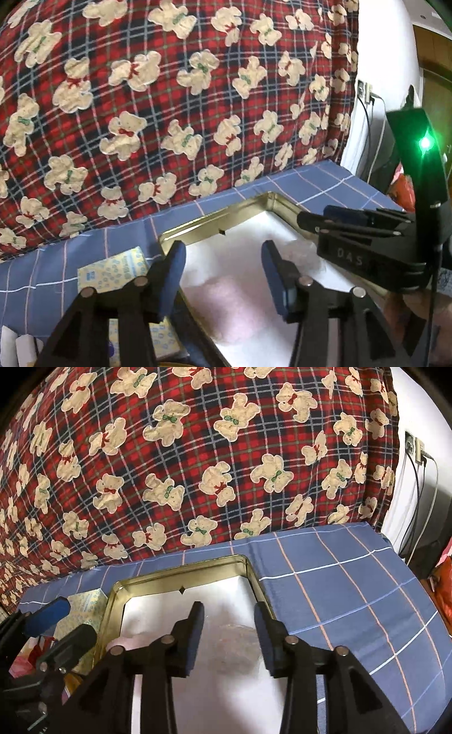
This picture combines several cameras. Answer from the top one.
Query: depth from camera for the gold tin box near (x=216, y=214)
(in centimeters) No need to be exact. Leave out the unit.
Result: 26
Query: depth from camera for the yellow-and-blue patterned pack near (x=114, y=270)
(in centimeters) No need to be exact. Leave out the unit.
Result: 16
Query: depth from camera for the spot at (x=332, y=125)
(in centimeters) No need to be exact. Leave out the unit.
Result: 48
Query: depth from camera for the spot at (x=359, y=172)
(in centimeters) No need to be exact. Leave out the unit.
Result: 69
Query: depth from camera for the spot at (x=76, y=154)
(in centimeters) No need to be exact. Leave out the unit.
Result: 20
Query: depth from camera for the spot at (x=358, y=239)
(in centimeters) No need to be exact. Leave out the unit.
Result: 10
